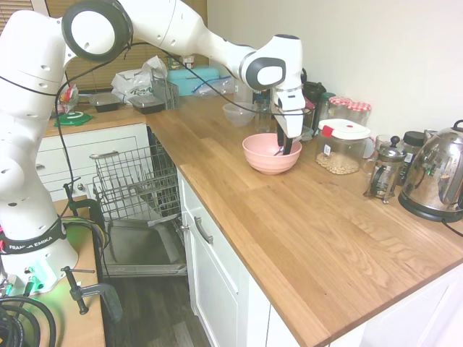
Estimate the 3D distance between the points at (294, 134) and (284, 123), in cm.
4.7
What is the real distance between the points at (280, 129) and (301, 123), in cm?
15.8
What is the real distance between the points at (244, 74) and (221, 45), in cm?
10.8
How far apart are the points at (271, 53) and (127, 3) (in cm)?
34.5
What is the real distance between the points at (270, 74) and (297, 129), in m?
0.166
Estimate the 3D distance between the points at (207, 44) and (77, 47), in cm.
33.1
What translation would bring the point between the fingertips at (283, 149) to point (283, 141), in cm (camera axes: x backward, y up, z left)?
-2.4, 2.9, -0.2
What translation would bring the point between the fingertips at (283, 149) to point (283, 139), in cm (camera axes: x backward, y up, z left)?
-2.1, 3.4, -0.2
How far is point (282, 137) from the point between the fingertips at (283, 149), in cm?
4.3
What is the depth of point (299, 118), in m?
0.758
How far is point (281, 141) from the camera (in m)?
0.944
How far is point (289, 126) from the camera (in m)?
0.764
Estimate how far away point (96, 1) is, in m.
0.482
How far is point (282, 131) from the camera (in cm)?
92.2
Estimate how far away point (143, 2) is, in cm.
53.7
